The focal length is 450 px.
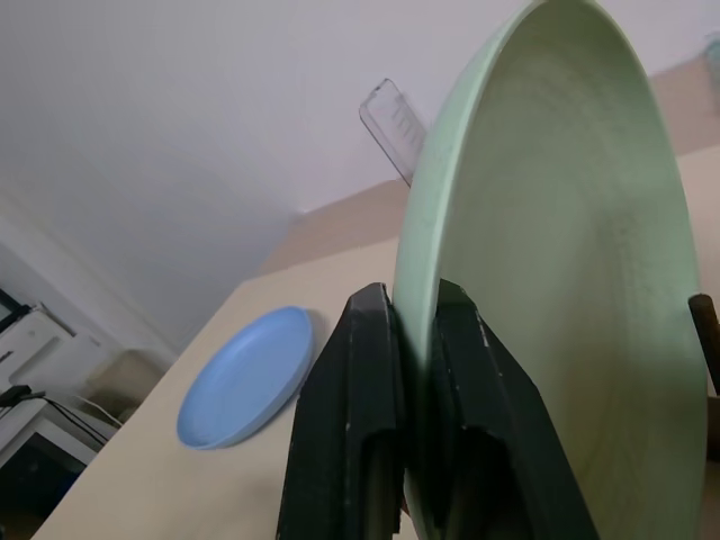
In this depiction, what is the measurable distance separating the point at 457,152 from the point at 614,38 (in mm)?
109

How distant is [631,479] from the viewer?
159mm

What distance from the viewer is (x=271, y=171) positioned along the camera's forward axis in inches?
33.37

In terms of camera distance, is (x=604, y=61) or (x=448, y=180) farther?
(x=604, y=61)

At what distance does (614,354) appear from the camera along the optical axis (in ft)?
0.605

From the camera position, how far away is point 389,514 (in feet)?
0.206

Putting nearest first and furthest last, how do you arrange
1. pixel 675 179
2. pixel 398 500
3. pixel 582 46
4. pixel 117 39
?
pixel 398 500 → pixel 582 46 → pixel 675 179 → pixel 117 39

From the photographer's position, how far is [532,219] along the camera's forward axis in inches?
5.92

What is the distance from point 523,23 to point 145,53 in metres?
0.847

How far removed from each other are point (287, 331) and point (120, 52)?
0.639m

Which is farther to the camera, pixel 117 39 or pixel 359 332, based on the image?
pixel 117 39

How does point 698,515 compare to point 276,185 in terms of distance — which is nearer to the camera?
point 698,515

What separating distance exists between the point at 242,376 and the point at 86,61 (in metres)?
0.720

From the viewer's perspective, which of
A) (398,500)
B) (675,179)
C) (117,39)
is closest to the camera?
(398,500)

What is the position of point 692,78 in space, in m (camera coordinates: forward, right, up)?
(0.441, 0.340, 0.193)

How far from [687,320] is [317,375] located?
19.3 cm

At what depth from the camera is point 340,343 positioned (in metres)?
0.070

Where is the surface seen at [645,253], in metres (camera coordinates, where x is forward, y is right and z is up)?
(0.194, 0.128, 0.007)

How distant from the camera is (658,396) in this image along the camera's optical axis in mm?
179

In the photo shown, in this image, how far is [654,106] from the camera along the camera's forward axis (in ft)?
0.548

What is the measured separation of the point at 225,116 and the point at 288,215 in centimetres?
22.2

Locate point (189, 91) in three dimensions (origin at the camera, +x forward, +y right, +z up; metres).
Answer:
(0.797, -0.297, 0.322)

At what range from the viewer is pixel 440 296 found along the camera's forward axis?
7.5 cm
